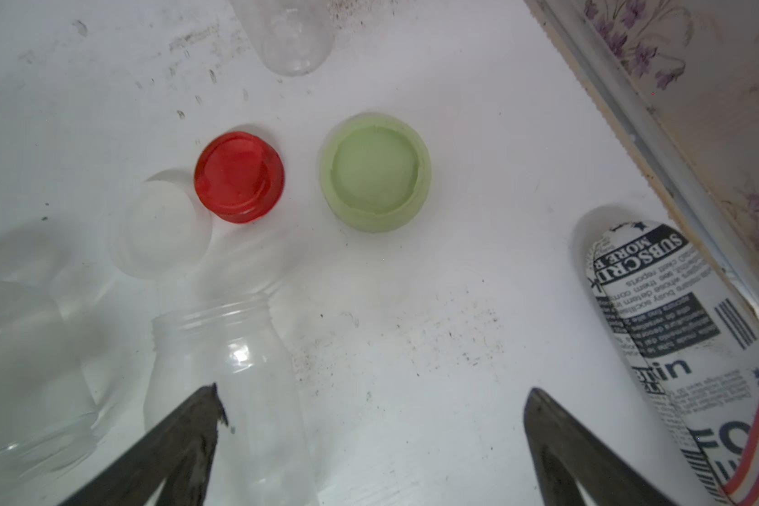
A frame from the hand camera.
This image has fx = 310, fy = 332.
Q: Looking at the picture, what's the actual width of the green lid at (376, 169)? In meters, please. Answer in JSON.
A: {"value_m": 0.079}
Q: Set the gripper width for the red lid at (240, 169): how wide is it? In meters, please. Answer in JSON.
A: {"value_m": 0.064}
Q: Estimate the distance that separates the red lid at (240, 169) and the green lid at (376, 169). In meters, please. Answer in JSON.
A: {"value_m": 0.099}
